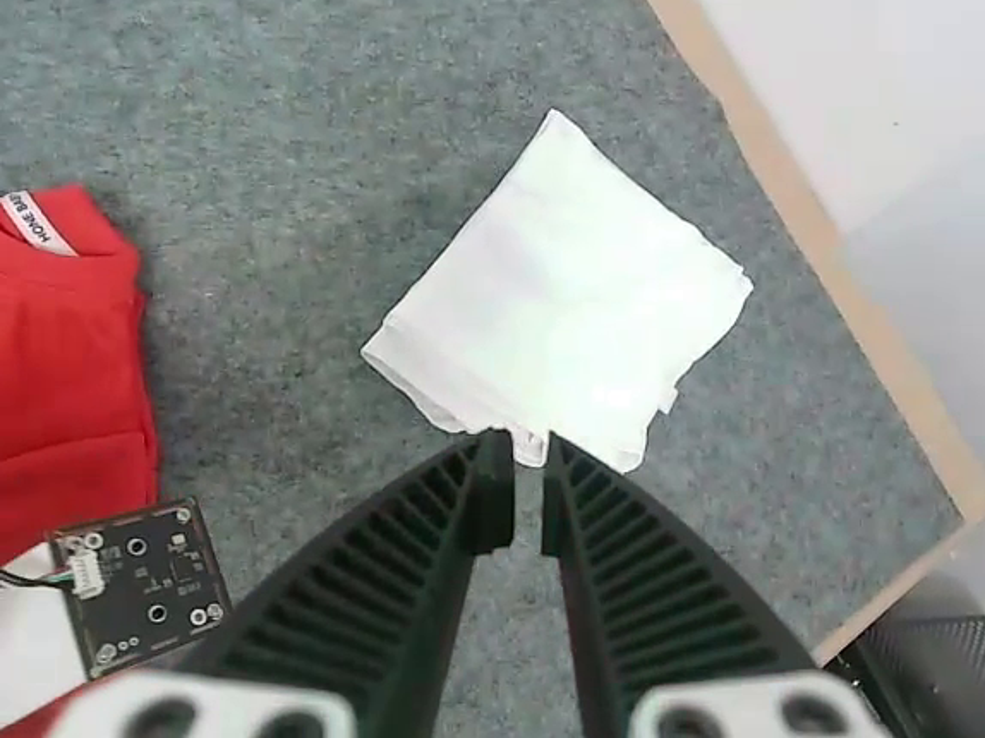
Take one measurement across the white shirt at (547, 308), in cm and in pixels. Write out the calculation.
Real span ~ 14.1 cm
Edges: (456, 235), (670, 407)
Span in the image = sqrt((670 - 456)**2 + (407 - 235)**2) = 275 px
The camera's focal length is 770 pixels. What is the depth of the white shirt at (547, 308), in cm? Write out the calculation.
Distance from the camera = focal length * real span / span in the image = 770 * 14.1 / 275 = 39.5 cm
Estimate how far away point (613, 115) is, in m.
0.466
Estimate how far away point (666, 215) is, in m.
0.437
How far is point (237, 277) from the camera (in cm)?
35.3
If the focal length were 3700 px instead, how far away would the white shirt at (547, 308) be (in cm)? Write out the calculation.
Distance from the camera = focal length * real span / span in the image = 3700 * 14.1 / 275 = 189.7 cm
